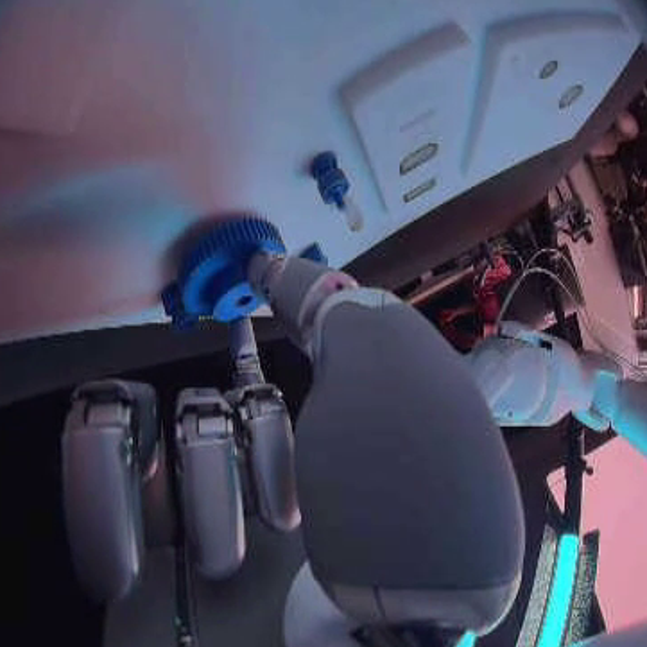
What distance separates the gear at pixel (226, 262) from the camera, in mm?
Relative to the camera, the gear at pixel (226, 262) sits at a depth of 128 millimeters.

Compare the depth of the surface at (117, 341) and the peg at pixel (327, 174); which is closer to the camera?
In this photo, of the surface at (117, 341) and the peg at pixel (327, 174), the one closer to the camera is the peg at pixel (327, 174).

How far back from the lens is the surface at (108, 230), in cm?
The depth of the surface at (108, 230) is 7.0 centimeters.

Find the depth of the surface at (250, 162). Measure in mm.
From the viewpoint of this photo, the surface at (250, 162) is 87 millimeters away.

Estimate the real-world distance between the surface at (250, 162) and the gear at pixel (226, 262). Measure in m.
A string stretched from the surface at (250, 162) to the gear at pixel (226, 262) would measure 0.054 meters.

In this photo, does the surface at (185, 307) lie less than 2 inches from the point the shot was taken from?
No.

